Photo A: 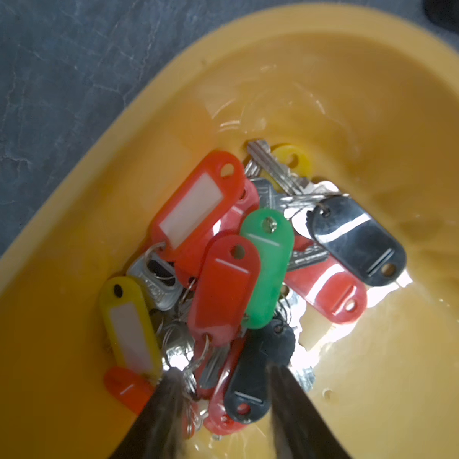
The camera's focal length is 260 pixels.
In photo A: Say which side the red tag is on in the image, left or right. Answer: Right
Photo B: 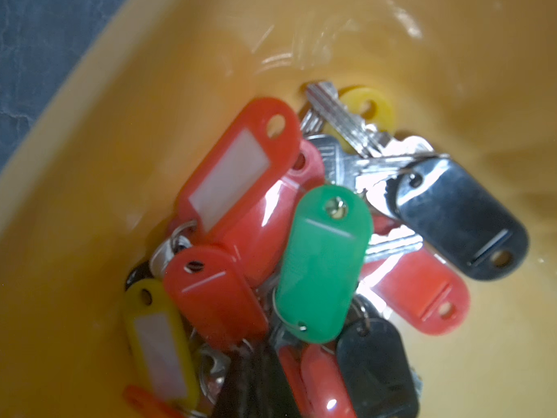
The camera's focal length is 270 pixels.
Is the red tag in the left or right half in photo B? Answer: Right
